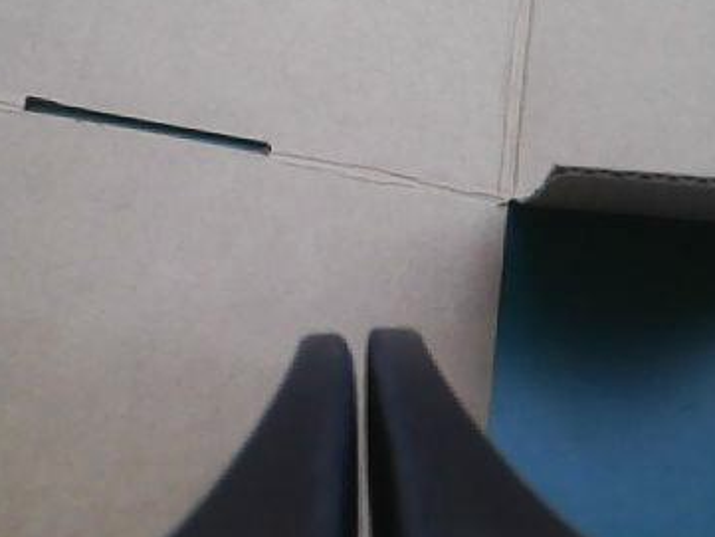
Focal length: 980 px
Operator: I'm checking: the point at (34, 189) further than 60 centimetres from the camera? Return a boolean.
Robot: False
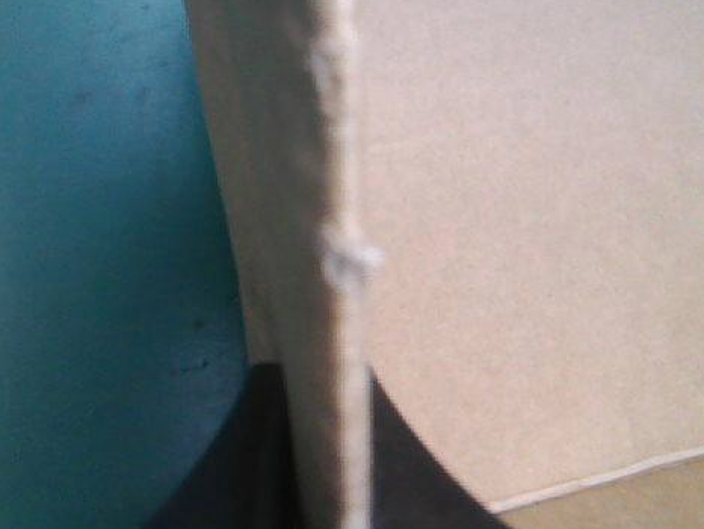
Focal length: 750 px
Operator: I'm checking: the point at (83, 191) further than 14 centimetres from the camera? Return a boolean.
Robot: True
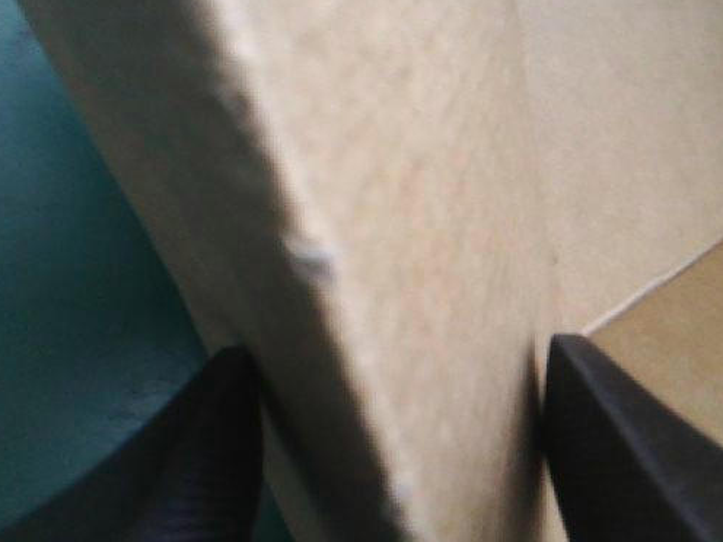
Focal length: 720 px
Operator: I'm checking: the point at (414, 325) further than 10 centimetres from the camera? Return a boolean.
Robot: False
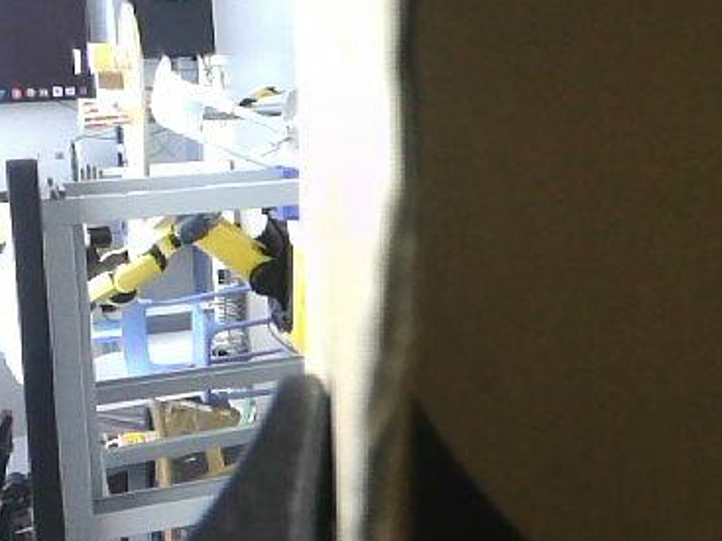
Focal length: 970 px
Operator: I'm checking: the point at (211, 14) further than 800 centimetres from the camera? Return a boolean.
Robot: False
